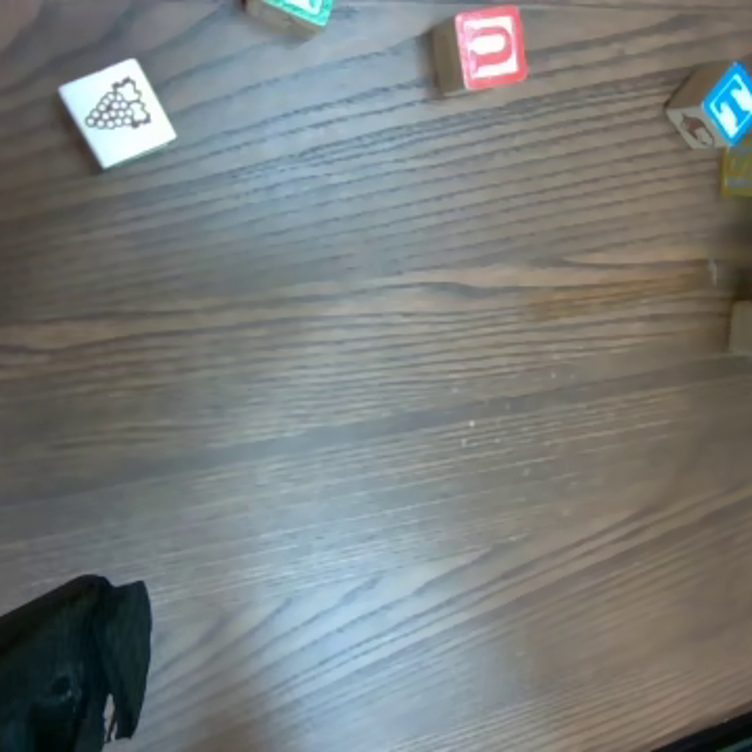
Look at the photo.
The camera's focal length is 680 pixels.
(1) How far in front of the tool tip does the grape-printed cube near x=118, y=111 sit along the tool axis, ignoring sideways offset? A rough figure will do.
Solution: 20 centimetres
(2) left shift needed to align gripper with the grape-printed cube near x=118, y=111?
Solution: yes
